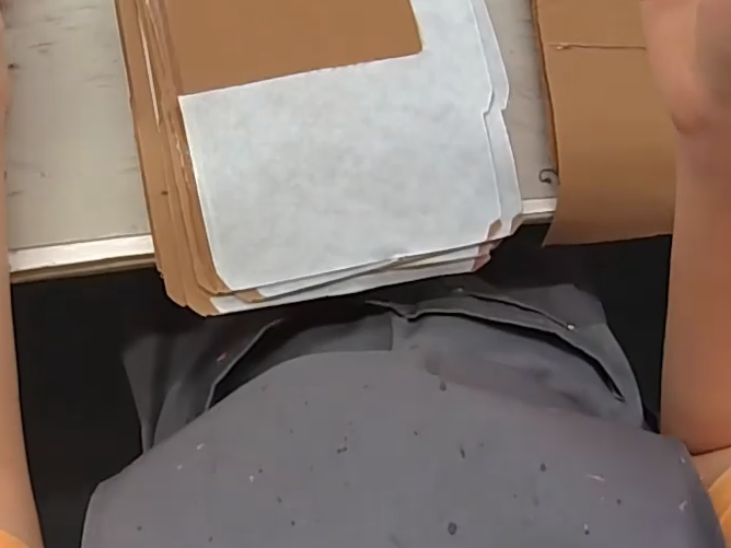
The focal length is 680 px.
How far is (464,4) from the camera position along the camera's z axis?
0.37 meters

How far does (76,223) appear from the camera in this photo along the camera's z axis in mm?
361

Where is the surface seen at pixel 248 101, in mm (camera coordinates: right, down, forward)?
(-61, -94, 353)

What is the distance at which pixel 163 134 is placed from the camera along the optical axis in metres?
0.35

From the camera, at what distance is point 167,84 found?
1.136 ft

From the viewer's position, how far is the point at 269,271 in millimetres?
355

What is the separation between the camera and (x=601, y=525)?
0.665ft

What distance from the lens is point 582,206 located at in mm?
404

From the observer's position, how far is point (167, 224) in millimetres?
354

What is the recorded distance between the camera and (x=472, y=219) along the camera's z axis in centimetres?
37.8
